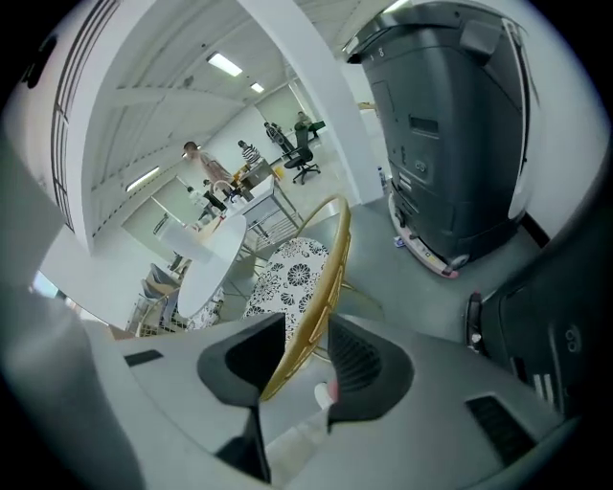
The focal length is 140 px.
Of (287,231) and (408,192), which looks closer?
(408,192)

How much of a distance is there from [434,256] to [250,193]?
56.92 inches

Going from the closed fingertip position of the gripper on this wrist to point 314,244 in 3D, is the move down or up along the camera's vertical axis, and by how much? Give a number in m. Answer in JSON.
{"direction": "up", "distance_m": 0.048}

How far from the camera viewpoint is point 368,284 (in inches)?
30.75

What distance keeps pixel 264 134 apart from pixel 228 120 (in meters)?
1.400

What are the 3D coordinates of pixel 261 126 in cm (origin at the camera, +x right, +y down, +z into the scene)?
(-152.4, -407.2, 413.4)

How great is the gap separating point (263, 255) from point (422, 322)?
1515 mm

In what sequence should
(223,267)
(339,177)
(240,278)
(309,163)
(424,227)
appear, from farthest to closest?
(309,163) → (339,177) → (240,278) → (424,227) → (223,267)

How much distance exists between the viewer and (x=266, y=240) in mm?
1778

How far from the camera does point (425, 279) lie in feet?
2.025

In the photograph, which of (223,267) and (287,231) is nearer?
(223,267)

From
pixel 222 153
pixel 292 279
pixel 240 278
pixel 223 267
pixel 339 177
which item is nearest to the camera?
pixel 223 267

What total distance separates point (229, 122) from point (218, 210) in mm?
4832

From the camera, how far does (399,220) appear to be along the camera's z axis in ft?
2.535

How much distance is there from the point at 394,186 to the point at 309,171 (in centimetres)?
265.5

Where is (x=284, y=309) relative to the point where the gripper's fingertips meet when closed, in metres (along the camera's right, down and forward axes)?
(-0.059, 0.160, 0.331)

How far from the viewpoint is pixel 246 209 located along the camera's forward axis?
1.301m

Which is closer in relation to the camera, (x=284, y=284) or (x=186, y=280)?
(x=284, y=284)

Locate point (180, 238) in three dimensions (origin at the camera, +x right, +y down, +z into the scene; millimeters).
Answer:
(-467, -17, 442)

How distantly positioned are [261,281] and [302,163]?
275.1cm

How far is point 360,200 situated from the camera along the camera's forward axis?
1171mm

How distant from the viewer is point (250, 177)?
3.486 m

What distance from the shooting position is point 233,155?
4594mm

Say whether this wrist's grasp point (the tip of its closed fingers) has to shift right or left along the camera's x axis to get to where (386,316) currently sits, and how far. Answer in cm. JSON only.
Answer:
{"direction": "right", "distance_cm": 41.6}

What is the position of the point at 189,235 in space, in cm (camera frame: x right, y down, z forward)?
(-45.4, -2.8, 47.5)

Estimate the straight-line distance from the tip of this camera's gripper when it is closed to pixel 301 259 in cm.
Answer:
41.3

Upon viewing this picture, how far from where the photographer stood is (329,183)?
2.325 metres
